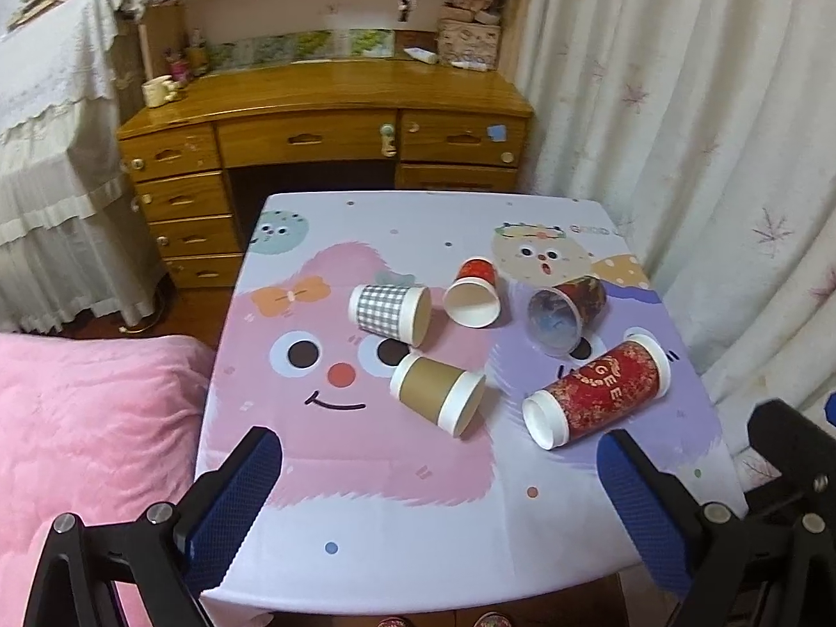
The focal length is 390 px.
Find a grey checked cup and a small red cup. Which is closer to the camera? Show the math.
Grey checked cup: pixel (390, 313), depth ≈ 51.7 cm
Small red cup: pixel (474, 300), depth ≈ 57.7 cm
Compare the depths: 51.7 < 57.7
Closer to the camera: grey checked cup
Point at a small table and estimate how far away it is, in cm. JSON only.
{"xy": [387, 523], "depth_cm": 39.3}
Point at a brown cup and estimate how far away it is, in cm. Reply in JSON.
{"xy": [438, 393], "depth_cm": 44.6}
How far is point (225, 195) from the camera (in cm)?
126.0
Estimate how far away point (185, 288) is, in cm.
157.2
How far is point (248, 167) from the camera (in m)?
1.233
